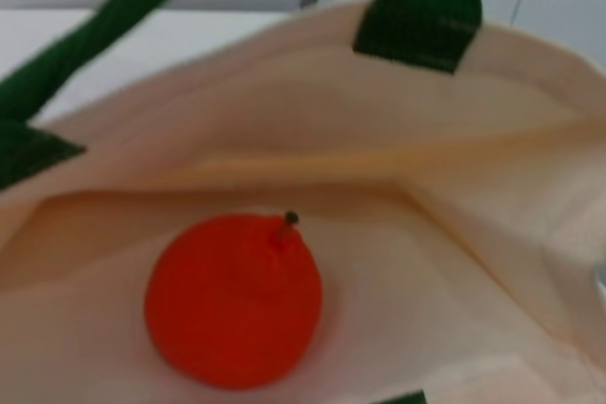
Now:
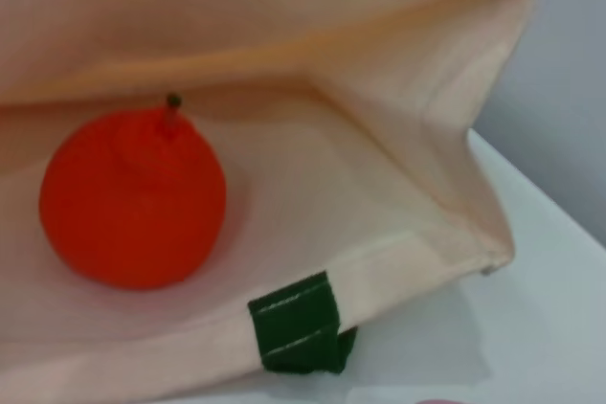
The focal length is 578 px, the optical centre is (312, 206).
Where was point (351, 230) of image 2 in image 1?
[449, 348]
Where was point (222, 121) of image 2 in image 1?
[316, 217]
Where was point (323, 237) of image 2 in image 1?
[418, 353]
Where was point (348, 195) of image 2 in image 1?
[445, 309]
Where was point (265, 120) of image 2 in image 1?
[358, 220]
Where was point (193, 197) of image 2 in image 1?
[295, 302]
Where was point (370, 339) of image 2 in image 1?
out of view
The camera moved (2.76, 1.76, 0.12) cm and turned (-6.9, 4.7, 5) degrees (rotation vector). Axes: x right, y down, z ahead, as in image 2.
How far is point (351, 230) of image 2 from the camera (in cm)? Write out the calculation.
In image 1: (449, 348)
Lens distortion: small
With the camera's turn undone = (449, 348) rotated by (6.9, -4.7, -5) degrees = (406, 264)
Parallax in x = 406 - 351 = 55 px
Pixels from centre = 406 - 312 = 94 px
Depth = (focal length × move right - pixels from centre × move ahead) / parallax = (578 × 2.76 - 94 × 0.12) / 55 = (1595.28 - 11.28) / 55 = 1584 / 55 = 28.8 cm
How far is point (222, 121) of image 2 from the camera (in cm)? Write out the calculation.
In image 1: (316, 217)
Lens distortion: small
With the camera's turn undone = (316, 217) rotated by (6.9, -4.7, -5) degrees = (266, 149)
Parallax in x = 266 - 222 = 44 px
Pixels from centre = 266 - 312 = -46 px
Depth = (focal length × move right - pixels from centre × move ahead) / parallax = (578 × 2.76 - (-46) × 0.12) / 44 = (1595.28 - (-5.52)) / 44 = 1600.8 / 44 = 36.4 cm
